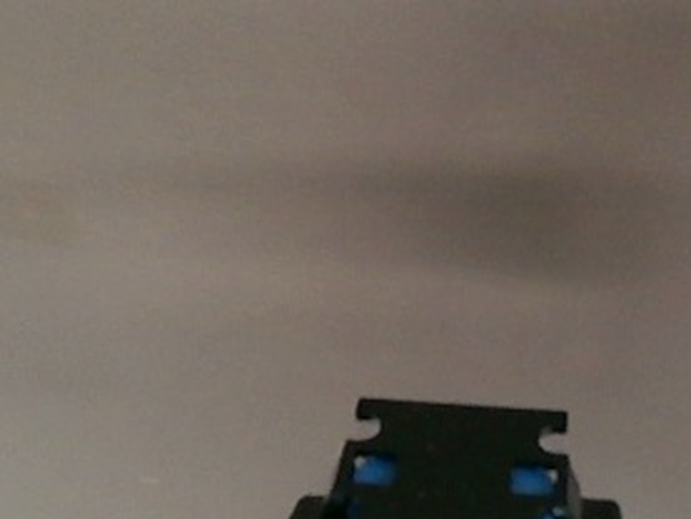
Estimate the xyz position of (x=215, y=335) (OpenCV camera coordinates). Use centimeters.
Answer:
(-4.3, 2.6, 34.5)

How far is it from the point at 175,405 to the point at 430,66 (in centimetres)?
16.1

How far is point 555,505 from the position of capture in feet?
0.429

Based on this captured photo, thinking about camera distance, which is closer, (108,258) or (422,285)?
(422,285)

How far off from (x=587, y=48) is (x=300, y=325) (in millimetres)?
136

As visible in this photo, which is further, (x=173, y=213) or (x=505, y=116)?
(x=173, y=213)

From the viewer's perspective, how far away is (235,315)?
33.9 centimetres

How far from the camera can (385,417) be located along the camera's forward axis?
0.150 meters

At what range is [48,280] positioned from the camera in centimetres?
35.0

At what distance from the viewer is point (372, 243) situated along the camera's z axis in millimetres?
311

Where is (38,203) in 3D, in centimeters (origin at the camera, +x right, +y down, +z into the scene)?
(-9.8, -1.9, 33.6)

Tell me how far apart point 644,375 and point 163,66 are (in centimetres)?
18.0

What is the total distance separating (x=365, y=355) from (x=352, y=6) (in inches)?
4.71

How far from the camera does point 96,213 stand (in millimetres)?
332

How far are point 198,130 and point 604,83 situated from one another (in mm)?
125

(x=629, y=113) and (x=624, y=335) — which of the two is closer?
(x=629, y=113)

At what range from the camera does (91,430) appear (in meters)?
0.380

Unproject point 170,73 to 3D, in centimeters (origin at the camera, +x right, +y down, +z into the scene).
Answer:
(-5.1, -5.6, 30.1)

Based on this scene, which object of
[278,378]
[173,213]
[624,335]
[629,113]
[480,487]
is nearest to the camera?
[480,487]

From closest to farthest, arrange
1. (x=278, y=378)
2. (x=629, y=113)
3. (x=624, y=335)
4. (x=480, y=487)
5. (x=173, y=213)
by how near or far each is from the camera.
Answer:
1. (x=480, y=487)
2. (x=629, y=113)
3. (x=624, y=335)
4. (x=173, y=213)
5. (x=278, y=378)

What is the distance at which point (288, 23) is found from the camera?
0.283 m

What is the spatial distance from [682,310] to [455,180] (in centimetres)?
8.3

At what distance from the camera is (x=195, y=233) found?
0.326 m
